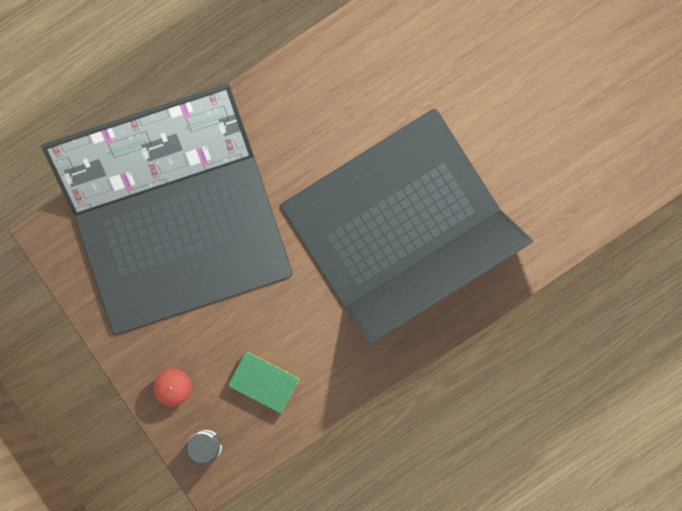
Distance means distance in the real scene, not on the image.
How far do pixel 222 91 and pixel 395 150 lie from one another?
1.229ft

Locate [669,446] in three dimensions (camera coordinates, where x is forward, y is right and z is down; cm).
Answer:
(492.6, 72.4, 42.0)

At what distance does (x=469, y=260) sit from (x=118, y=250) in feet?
2.188

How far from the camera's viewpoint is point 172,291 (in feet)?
13.836

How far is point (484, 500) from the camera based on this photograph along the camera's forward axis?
16.144ft

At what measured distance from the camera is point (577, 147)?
424.1 centimetres

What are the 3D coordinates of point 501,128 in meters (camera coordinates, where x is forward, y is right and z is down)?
(4.243, 0.305, -0.241)

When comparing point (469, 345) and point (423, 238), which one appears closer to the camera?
point (423, 238)

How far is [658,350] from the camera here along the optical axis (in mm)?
4936

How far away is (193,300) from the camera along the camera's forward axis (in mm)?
4216

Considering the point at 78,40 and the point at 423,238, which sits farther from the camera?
the point at 78,40

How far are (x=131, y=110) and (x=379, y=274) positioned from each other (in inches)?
38.86

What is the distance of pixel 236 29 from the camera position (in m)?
4.972

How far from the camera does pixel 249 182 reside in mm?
4227

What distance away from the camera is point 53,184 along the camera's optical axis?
4.956 metres

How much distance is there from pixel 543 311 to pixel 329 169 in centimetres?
89.1
